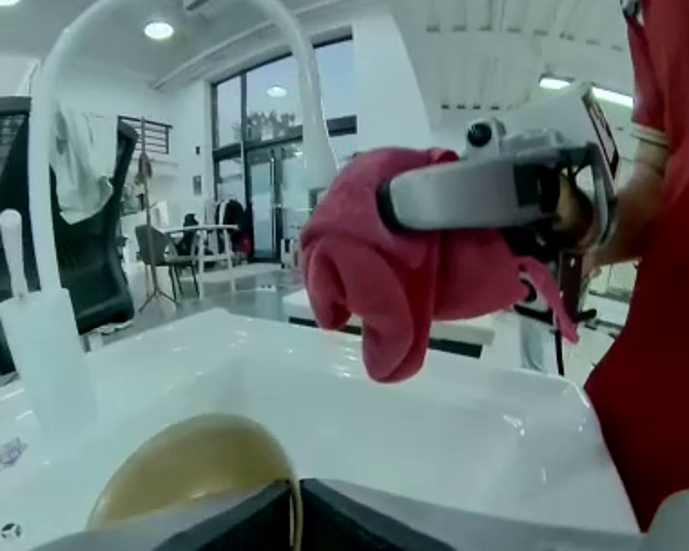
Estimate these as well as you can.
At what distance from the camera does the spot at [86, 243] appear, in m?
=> 0.589m.
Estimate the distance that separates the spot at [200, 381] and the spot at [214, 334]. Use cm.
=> 9.6cm.
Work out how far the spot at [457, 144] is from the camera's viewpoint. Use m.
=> 3.364m.
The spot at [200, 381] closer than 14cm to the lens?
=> Nope.
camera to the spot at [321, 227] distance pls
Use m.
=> 0.125m.
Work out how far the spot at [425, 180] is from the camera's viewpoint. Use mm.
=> 113mm.
